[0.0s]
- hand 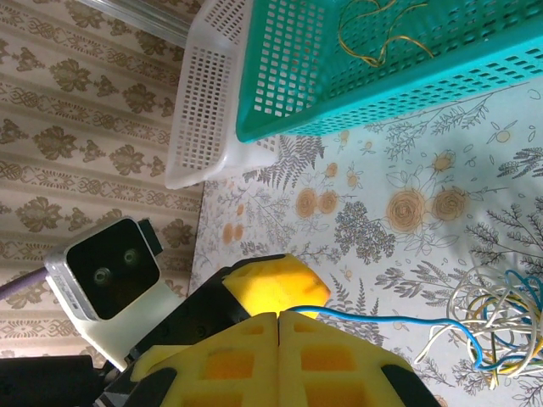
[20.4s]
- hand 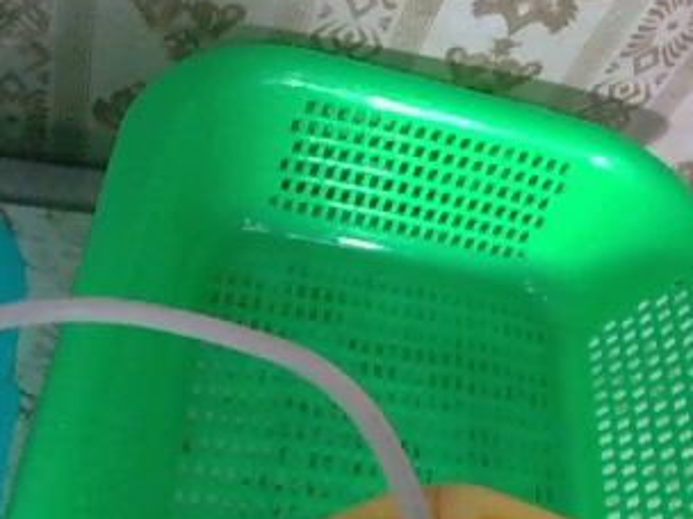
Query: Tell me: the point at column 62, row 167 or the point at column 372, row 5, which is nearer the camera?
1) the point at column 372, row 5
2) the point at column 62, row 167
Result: 1
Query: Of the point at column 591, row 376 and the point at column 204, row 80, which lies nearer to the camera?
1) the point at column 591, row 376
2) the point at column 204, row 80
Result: 2
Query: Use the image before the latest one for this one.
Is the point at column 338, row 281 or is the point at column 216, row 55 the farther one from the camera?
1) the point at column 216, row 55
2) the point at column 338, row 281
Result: 1
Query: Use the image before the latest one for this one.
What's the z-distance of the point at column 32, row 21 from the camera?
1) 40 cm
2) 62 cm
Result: 2
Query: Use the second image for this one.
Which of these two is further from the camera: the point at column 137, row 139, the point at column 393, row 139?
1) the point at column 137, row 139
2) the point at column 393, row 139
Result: 2
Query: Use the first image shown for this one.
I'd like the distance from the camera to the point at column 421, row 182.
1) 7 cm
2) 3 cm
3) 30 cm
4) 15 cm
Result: 3
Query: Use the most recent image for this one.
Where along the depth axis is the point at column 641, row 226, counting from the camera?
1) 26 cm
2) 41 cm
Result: 2
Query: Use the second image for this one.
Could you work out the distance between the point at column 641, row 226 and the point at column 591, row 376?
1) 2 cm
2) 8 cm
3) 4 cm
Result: 2
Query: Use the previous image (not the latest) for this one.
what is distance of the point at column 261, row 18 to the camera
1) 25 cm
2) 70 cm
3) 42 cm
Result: 3
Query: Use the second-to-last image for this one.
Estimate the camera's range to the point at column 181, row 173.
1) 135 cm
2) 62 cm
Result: 2
